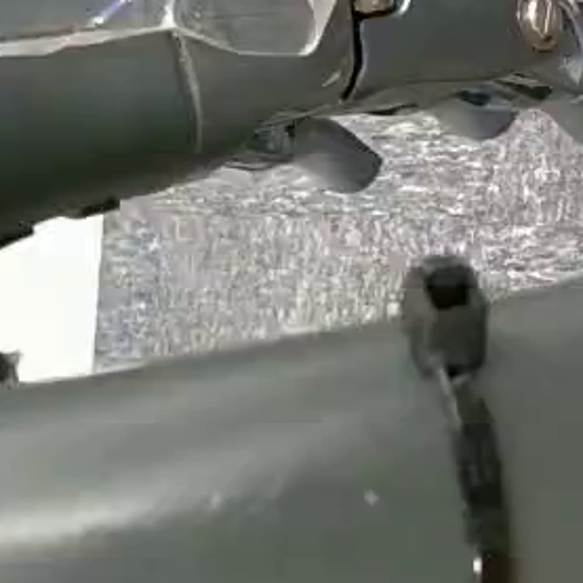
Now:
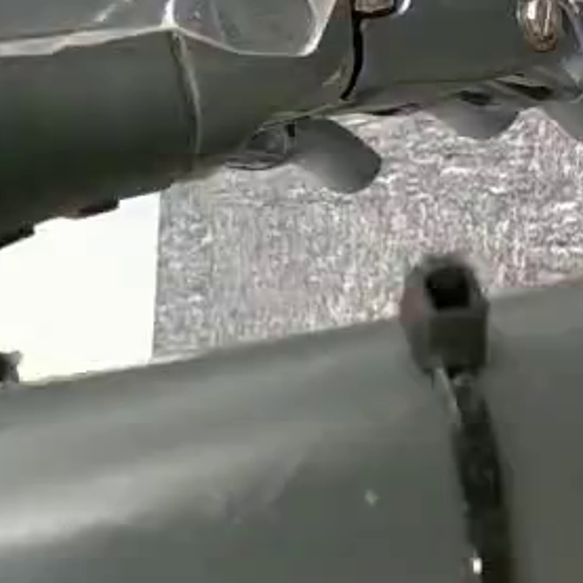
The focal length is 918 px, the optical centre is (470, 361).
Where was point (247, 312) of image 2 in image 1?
[194, 322]
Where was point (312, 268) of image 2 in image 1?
[262, 280]
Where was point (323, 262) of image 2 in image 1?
[274, 274]
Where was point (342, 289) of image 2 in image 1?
[293, 303]
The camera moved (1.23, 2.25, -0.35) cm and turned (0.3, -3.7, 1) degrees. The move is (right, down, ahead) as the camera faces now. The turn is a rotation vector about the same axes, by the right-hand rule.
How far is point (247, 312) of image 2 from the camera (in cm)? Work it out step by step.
Same point in image 1: (194, 322)
Lens distortion: small
With the camera's turn undone = (194, 322) rotated by (-0.3, 3.7, -1) degrees = (257, 332)
Disparity in y = 332 - 312 = 20 px
Pixels from centre = 332 - 361 = -29 px
Depth = (focal length × move down - pixels from centre × move ahead) / disparity = (918 × 2.25 - (-29) × (-0.35)) / 20 = (2065.5 - 10.15) / 20 = 2055.35 / 20 = 102.8 cm
